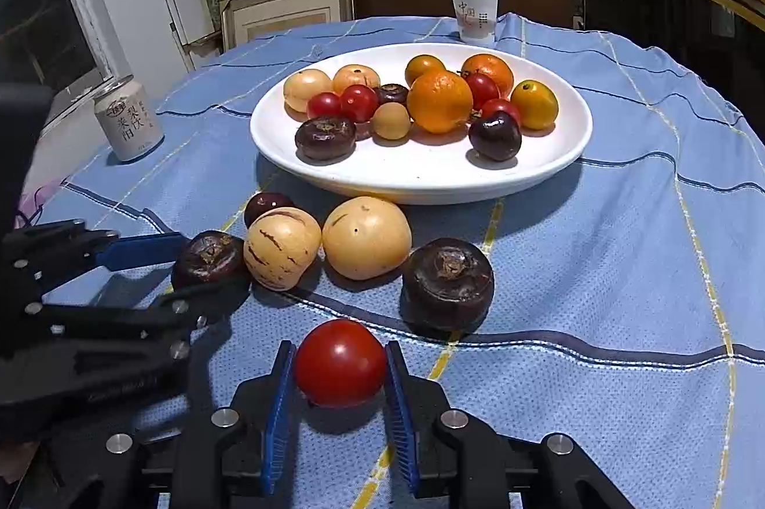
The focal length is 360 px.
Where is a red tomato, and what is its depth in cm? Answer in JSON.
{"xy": [340, 362], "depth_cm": 10.6}
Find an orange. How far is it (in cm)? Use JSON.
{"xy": [440, 100], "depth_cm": 21.0}
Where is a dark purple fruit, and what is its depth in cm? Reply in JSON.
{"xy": [494, 137], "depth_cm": 19.1}
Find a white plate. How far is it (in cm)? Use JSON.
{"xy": [404, 163], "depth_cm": 22.1}
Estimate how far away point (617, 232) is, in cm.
15.8
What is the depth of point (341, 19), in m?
1.14
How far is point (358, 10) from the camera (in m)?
1.14
